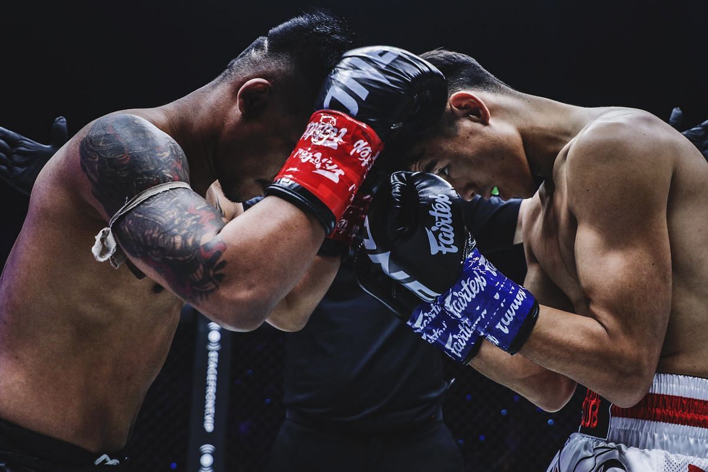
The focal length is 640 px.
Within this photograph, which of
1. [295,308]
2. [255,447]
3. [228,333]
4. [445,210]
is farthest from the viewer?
[255,447]

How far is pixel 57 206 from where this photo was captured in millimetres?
1290

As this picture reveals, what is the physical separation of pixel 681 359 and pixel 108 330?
1182 millimetres

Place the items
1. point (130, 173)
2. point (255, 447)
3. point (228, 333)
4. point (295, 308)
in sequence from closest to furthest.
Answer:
point (130, 173)
point (295, 308)
point (228, 333)
point (255, 447)

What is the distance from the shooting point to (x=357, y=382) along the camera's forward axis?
2289 mm

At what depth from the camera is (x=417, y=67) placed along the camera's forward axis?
1290 millimetres

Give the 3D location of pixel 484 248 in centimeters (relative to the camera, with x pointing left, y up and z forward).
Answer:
(-51, -5, 252)

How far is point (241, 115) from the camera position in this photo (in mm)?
1488

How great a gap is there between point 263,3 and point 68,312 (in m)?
2.77

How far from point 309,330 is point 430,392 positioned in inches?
19.9

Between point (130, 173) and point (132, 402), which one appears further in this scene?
point (132, 402)

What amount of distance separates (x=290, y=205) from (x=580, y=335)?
63cm

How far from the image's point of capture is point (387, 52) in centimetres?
128

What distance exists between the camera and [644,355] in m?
1.23

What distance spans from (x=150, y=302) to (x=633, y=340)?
3.30 ft

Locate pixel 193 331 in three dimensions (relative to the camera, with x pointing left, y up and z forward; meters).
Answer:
(0.58, -0.35, 2.32)

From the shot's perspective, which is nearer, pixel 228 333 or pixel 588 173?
pixel 588 173

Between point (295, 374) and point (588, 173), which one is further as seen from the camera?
point (295, 374)

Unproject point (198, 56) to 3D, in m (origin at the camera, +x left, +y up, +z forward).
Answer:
(0.92, 1.06, 3.77)

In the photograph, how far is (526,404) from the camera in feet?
8.88

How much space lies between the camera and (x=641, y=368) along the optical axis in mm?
1229

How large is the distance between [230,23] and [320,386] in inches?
91.3

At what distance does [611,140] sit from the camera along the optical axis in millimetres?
1299
